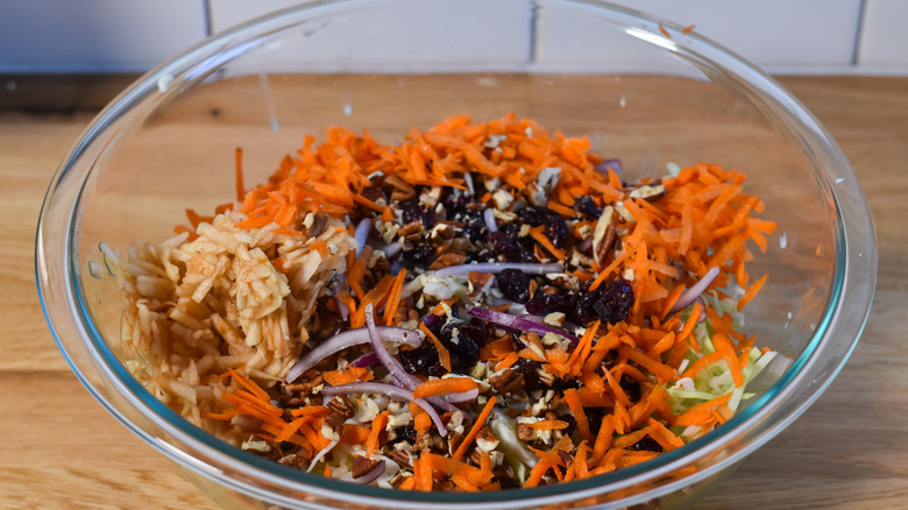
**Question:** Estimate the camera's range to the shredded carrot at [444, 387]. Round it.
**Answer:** 37 centimeters

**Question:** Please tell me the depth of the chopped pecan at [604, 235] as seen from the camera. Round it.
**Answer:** 42 centimeters

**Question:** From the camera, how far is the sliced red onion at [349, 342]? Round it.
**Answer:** 38 centimeters

